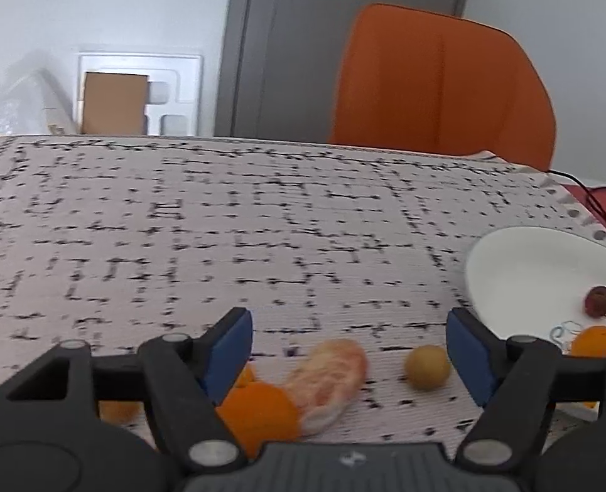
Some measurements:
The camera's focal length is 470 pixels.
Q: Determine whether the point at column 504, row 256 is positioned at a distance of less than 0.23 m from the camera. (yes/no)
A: No.
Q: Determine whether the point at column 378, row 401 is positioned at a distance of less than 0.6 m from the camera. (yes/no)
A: Yes.
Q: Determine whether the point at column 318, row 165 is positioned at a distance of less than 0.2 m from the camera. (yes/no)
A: No.
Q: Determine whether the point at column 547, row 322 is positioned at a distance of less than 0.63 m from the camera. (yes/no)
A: Yes.
